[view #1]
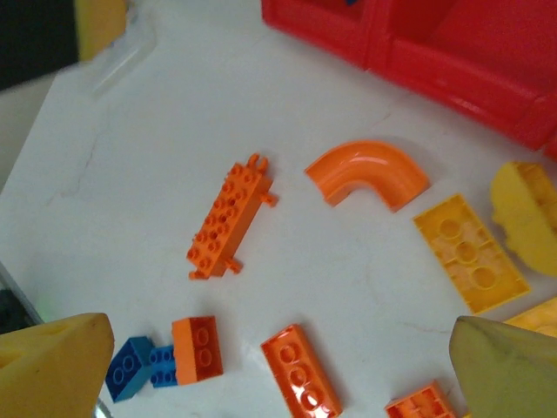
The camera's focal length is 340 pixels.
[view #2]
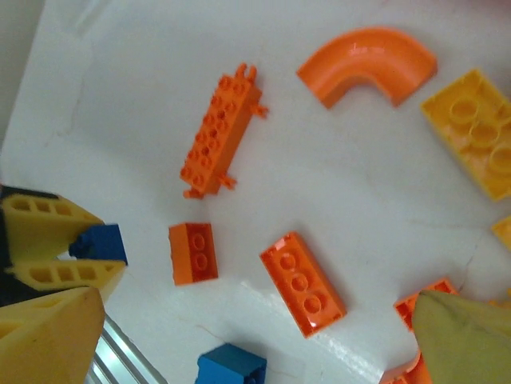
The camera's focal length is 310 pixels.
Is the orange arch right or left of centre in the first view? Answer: right
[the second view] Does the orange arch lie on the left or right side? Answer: right
